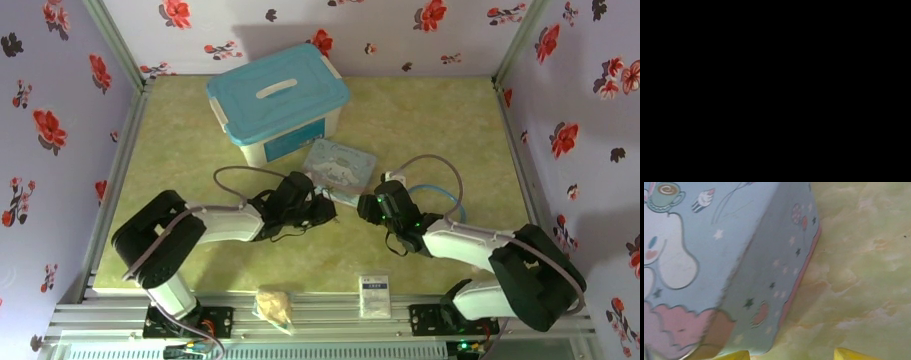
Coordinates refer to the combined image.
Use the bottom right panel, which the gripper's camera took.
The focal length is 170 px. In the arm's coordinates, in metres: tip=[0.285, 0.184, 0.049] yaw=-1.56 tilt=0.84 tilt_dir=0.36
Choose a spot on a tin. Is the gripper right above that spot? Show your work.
Tin: pixel (711, 249)
Spot straight below the gripper: (810, 355)
Offset right in the picture ≈ -0.024 m
Offset up in the picture ≈ 0.050 m
Picture right, in the arm's axes = (cos(yaw), sin(yaw)) = (cos(-1.56), sin(-1.56)) = (0.011, -1.000)
Picture up, in the arm's axes = (-sin(yaw), cos(yaw)) = (1.000, 0.011)
Move = offset right × picture right + offset up × picture up = -0.024 × (0.011, -1.000) + 0.050 × (1.000, 0.011) = (0.050, 0.025) m
Goal = tip + move = (0.285, 0.184) + (0.050, 0.025) = (0.335, 0.209) m
Distance to move = √(0.050² + 0.025²) = 0.056 m
Lined up (within 0.02 m)? 0.056 ≥ 0.02, so no
